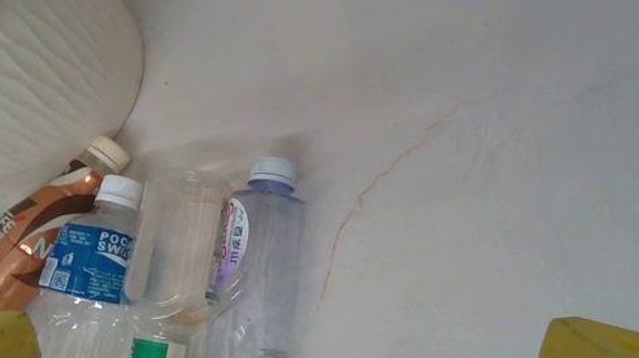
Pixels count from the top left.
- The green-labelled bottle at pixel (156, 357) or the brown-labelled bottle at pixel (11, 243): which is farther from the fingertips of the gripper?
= brown-labelled bottle
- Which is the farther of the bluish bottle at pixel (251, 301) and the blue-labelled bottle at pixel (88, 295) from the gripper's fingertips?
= blue-labelled bottle
